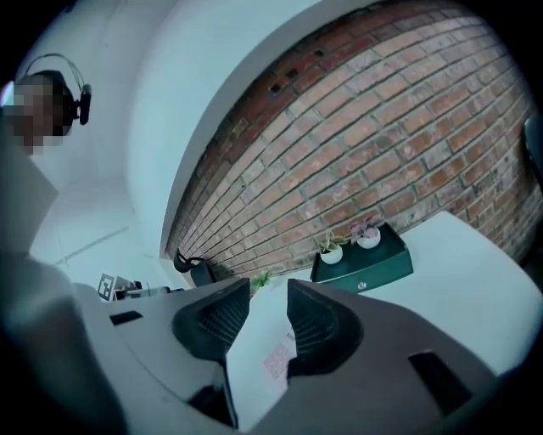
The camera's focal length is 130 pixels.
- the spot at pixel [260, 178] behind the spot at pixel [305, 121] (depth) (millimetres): 148
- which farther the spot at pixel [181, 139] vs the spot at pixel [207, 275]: spot at pixel [207, 275]
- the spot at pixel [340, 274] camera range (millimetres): 277
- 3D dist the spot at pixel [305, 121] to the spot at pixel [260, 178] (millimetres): 260
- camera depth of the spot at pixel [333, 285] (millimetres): 285
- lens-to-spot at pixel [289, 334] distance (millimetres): 270
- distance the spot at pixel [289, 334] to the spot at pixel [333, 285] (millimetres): 178
